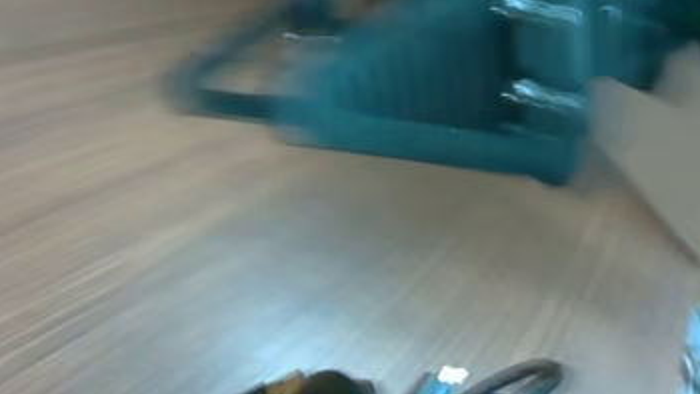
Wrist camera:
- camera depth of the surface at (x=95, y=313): 34.9cm
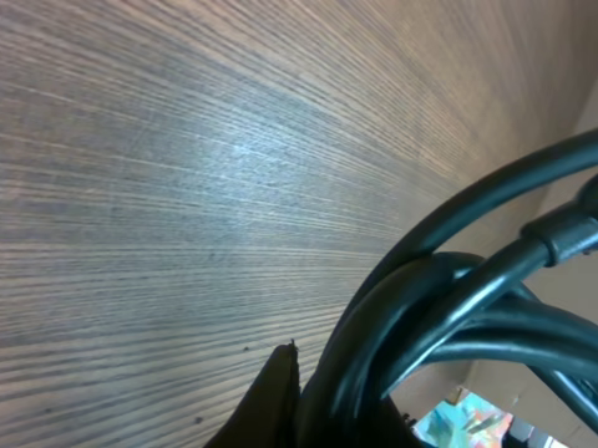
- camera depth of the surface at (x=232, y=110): 17.6cm
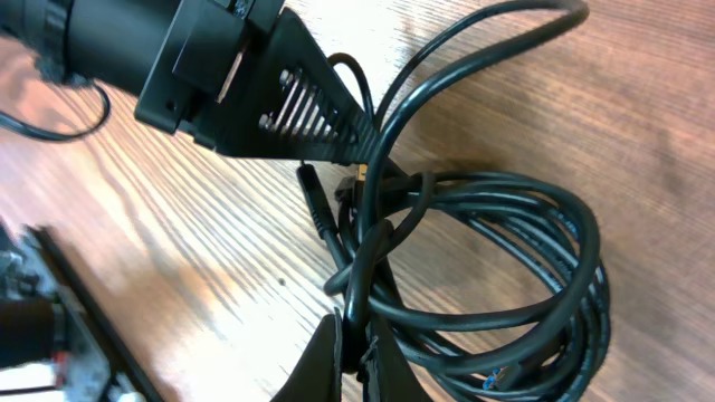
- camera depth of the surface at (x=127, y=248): 36.4cm
